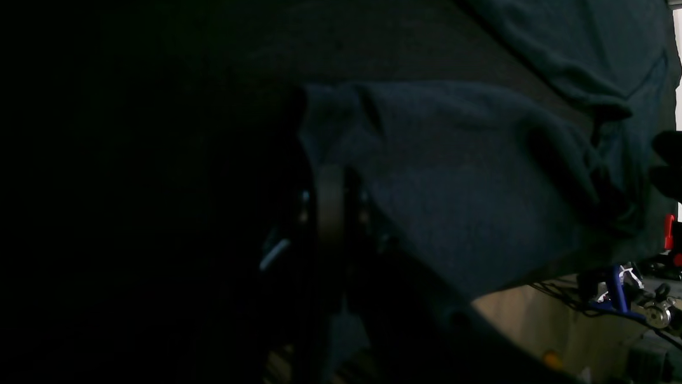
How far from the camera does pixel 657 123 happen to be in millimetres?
460

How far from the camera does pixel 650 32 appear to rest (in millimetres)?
428

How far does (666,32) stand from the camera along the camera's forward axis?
47.9 centimetres

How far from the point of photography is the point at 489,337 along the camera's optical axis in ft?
0.201

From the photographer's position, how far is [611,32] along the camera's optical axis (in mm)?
337

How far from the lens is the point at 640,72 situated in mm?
403

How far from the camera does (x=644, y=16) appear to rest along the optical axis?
1.345 feet

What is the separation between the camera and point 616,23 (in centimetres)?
34.6

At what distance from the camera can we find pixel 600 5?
1.043 feet

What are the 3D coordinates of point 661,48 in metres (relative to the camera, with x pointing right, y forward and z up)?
(0.410, 0.461, 0.183)
